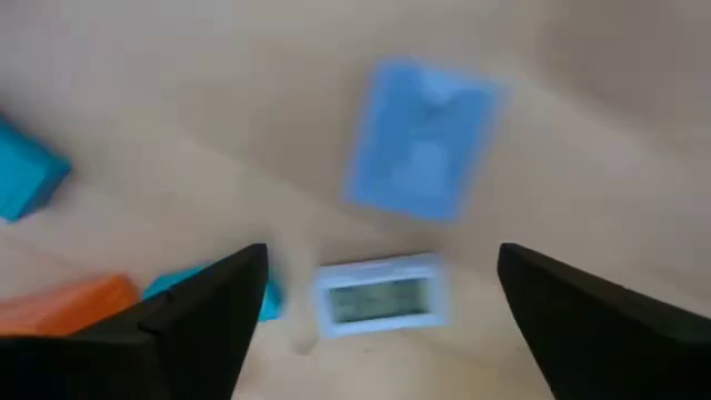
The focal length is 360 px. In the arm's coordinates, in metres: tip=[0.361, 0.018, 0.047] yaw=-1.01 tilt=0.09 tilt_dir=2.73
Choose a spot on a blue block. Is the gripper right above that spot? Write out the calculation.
Blue block: pixel (421, 138)
Going straight down, the gripper lands at: (387, 210)
Gap right in the picture: about 0.012 m
Gap up in the picture: about 0.028 m
Picture right, in the arm's axes = (cos(yaw), sin(yaw)) = (cos(-1.01), sin(-1.01)) = (0.532, -0.847)
Picture up, in the arm's axes = (-sin(yaw), cos(yaw)) = (0.847, 0.532)
Move = gap right * picture right + gap up * picture up = 0.012 * (0.532, -0.847) + 0.028 * (0.847, 0.532) = (0.030, 0.005) m
Target = tip + move = (0.361, 0.018) + (0.030, 0.005) = (0.391, 0.023) m
Distance to move = sqrt(0.030^2 + 0.005^2) = 0.030 m
Lined up (within 0.02 m)? 0.030 >= 0.02, so no
